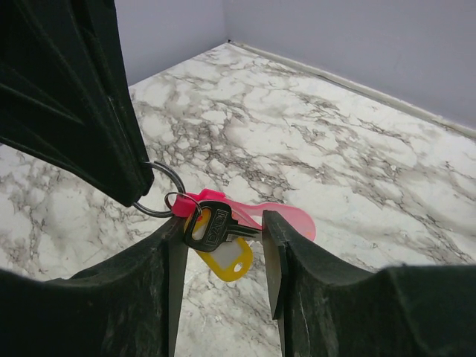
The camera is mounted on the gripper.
<question>Where does the black-headed key seen at (x=212, y=224) sit laterally compared with the fingertips?</question>
<answer>0.6cm to the left to line up with the black-headed key seen at (x=212, y=224).</answer>
<question>What is the current distance between the fingertips and the yellow key tag seen at (x=227, y=260)?</question>
<answer>My estimate: 2.3cm.</answer>
